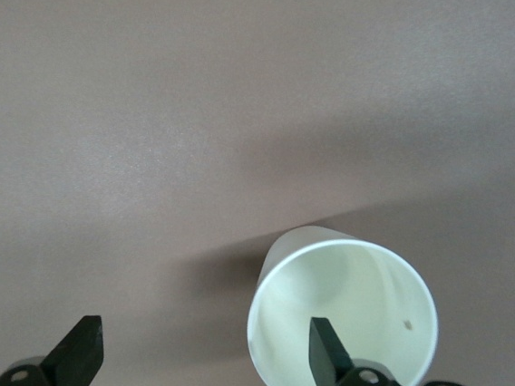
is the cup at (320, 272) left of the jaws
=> No.
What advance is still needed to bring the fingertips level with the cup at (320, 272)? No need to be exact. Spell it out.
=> Six centimetres.
